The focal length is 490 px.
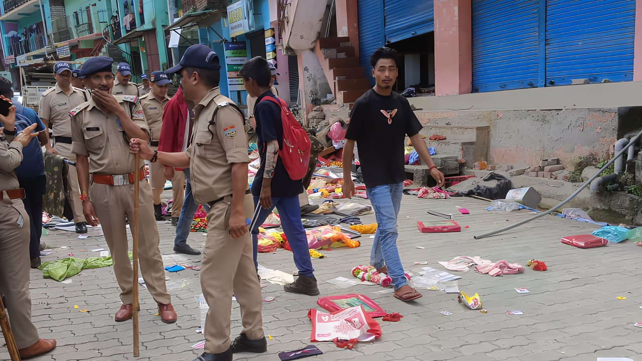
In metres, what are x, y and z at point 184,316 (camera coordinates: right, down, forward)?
(-1.15, 1.14, 4.16)

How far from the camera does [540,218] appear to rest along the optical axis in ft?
24.0

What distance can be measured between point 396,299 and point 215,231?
6.51 feet

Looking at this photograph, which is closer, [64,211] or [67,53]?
[64,211]

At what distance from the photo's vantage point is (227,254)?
3127 mm

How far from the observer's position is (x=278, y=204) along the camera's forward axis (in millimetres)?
4512

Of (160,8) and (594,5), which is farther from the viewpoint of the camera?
(160,8)

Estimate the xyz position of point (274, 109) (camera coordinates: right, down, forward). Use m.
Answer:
(-0.40, -0.60, 4.21)

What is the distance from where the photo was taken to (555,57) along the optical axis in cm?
948

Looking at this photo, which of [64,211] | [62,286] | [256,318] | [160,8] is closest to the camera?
[256,318]

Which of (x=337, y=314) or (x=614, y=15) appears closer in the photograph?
(x=337, y=314)

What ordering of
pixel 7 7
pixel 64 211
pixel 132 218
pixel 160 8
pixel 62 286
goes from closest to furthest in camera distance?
1. pixel 132 218
2. pixel 62 286
3. pixel 64 211
4. pixel 160 8
5. pixel 7 7

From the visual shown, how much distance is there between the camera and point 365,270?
16.4 feet

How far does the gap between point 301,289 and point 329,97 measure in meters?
13.5

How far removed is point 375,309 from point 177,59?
25714mm

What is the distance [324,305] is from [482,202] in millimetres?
5243

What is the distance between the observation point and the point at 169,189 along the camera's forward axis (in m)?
10.4

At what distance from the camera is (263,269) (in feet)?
17.5

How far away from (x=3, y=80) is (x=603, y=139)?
804cm

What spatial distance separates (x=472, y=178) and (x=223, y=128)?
24.6 ft

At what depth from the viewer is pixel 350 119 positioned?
451 centimetres

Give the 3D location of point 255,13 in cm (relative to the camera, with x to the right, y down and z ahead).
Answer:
(-270, -689, 2038)

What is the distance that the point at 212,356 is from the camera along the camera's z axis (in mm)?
3086
